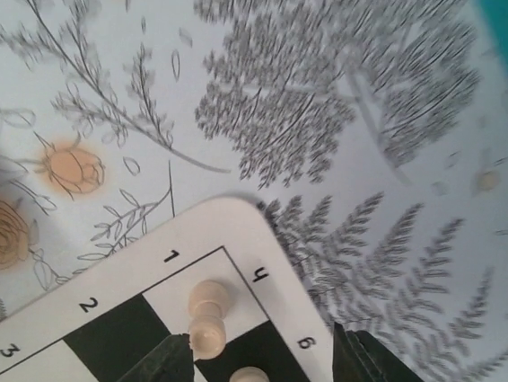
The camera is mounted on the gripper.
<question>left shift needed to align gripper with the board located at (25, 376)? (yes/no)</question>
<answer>Yes.</answer>
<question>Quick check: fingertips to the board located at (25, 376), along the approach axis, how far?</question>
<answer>3.7 cm.</answer>
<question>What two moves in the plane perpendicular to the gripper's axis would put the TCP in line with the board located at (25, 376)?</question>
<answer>9.9 cm to the left / 5.2 cm down.</answer>
